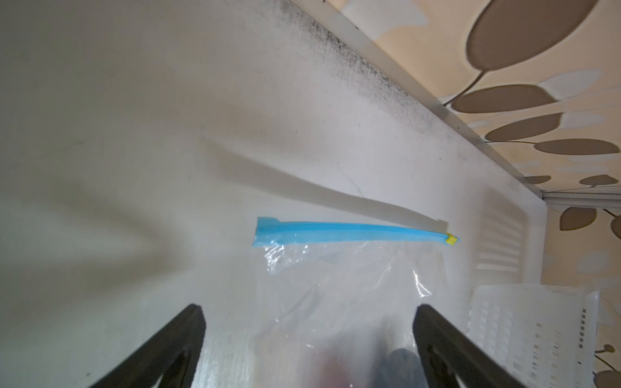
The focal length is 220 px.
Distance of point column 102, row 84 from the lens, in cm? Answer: 9.2
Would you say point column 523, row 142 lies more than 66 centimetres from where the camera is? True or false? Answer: false
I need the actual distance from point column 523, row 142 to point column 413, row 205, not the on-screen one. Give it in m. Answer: 0.302
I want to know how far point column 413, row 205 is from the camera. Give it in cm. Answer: 22.8
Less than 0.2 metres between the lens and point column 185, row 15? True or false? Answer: true
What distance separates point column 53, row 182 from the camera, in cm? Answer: 8.5
